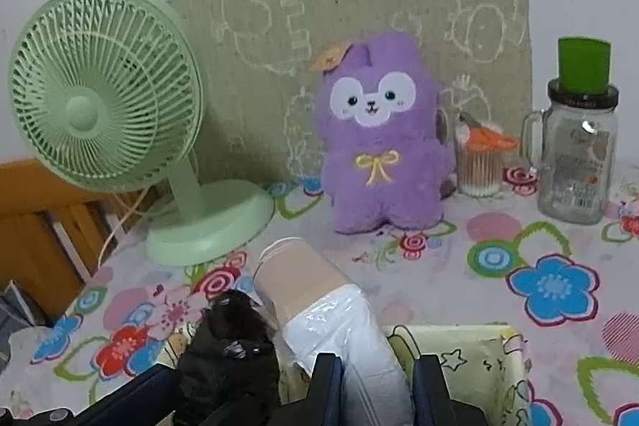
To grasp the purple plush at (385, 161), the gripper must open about 12 cm.
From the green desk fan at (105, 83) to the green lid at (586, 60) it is 42 cm.
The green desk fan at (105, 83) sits 31 cm from the camera.
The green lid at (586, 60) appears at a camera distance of 34 cm.
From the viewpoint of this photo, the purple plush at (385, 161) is 43 cm away.
